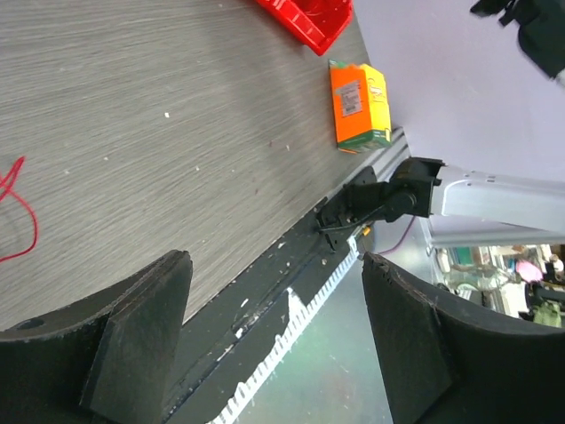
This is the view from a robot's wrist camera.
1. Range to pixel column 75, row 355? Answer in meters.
0.064
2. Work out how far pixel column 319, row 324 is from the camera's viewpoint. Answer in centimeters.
50.3
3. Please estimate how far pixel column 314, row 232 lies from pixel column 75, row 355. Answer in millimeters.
459
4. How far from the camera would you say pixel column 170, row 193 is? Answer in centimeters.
34.7
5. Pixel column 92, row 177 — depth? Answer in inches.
11.6
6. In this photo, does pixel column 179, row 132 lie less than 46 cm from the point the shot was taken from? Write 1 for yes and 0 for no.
1
